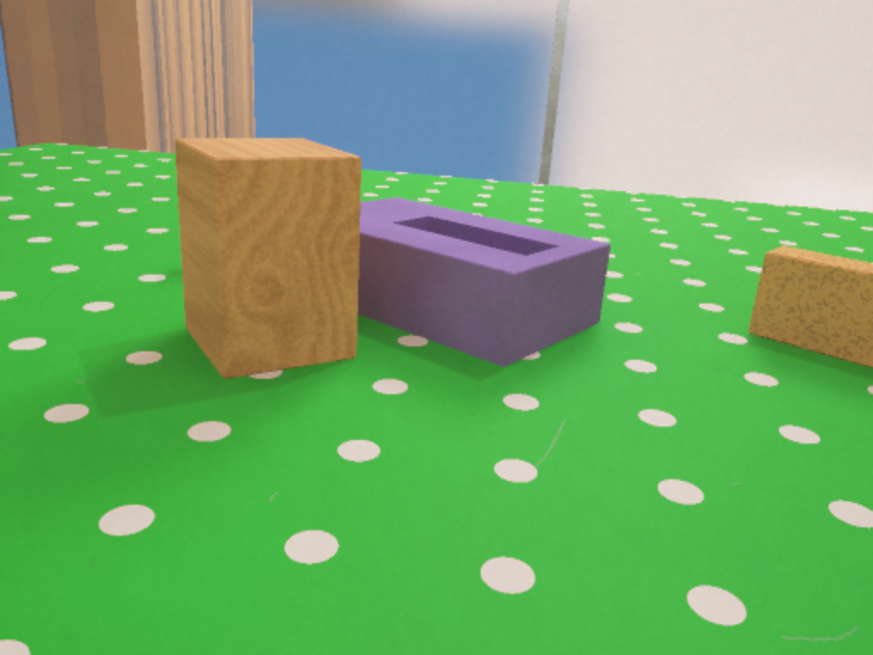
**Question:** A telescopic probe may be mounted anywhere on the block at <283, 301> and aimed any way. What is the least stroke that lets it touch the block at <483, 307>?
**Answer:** 0.7 in

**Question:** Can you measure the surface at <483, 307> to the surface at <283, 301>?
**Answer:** 2.7 in

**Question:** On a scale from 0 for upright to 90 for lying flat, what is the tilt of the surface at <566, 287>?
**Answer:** 0°

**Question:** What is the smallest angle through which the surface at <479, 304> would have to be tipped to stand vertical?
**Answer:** 0°

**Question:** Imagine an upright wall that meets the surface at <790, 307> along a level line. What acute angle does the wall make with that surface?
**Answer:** 0°

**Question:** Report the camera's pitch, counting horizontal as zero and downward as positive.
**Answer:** 20°

